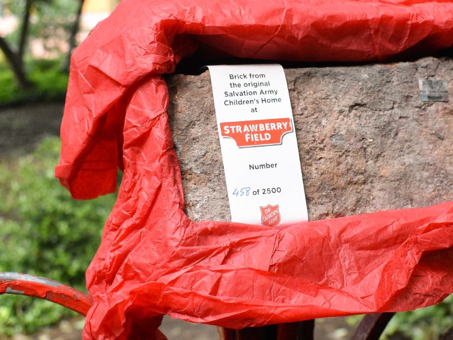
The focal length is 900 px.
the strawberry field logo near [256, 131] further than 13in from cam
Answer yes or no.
Yes

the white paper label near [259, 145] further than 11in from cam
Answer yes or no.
Yes

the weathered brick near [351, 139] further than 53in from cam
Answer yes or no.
No

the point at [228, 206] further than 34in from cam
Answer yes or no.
No

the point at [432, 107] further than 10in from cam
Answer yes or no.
Yes

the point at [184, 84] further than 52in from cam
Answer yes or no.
No

